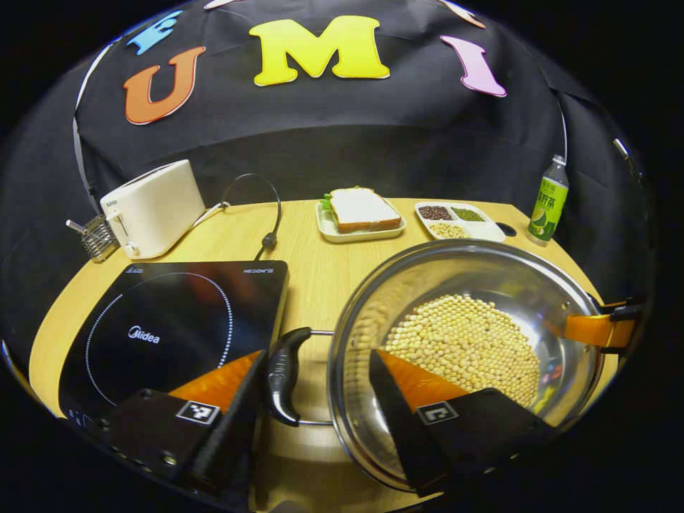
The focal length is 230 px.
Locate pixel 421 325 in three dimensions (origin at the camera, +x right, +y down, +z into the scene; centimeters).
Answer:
(7.0, 6.8, 18.1)

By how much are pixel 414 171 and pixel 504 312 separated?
0.462m

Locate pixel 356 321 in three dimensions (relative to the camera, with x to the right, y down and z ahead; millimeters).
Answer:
(10, 47, 138)

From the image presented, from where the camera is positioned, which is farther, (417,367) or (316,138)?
(316,138)

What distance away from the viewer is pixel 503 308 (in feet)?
0.618

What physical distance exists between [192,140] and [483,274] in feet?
2.202

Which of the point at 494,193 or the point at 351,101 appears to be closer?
the point at 351,101

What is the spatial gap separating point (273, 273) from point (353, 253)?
5.06 inches

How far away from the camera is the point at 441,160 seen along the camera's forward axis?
1.663 feet

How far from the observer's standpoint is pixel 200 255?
320 millimetres

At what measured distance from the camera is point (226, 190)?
516 mm

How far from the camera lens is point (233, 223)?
16.16 inches

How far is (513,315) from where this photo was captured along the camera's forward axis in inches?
7.05

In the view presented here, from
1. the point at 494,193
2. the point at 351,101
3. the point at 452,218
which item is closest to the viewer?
the point at 452,218

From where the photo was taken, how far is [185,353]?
13.0 cm

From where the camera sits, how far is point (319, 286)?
25.8 cm

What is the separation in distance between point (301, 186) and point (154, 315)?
0.469 m

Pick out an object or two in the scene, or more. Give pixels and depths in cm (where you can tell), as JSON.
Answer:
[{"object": "steel pot", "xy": [511, 271], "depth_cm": 18.5}, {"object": "white toaster", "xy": [152, 206], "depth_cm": 27.7}, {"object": "green bottle", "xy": [546, 203]}, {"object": "black induction cooktop", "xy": [177, 320], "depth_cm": 15.5}, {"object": "sandwich", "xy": [361, 214], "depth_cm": 34.0}]
